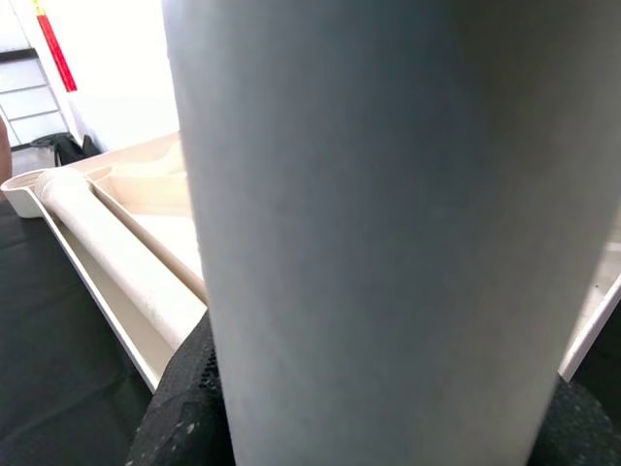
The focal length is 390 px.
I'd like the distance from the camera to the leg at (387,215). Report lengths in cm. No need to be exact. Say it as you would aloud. Five centimetres
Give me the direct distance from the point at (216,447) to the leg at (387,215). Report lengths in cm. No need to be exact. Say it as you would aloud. Four centimetres
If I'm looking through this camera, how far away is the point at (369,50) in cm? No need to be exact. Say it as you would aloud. Four centimetres
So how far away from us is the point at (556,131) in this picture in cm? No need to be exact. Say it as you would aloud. Four centimetres
